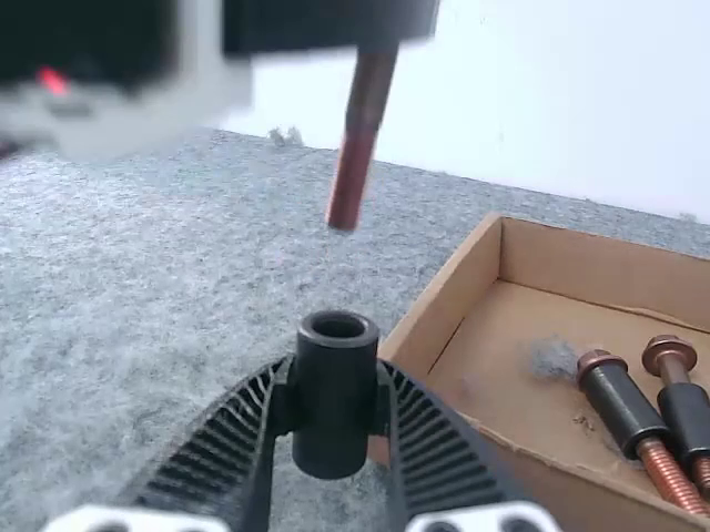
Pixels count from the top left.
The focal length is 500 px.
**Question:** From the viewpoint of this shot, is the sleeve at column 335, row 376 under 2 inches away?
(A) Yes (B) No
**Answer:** (B) No

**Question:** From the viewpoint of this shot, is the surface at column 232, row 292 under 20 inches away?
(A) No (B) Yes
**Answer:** (B) Yes

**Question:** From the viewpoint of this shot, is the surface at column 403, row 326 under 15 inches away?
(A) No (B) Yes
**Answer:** (B) Yes

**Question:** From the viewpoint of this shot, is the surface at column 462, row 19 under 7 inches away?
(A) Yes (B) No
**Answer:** (B) No

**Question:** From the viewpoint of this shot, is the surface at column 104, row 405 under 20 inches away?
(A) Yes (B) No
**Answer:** (A) Yes

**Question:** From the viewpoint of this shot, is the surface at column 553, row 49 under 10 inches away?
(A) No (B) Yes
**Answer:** (A) No

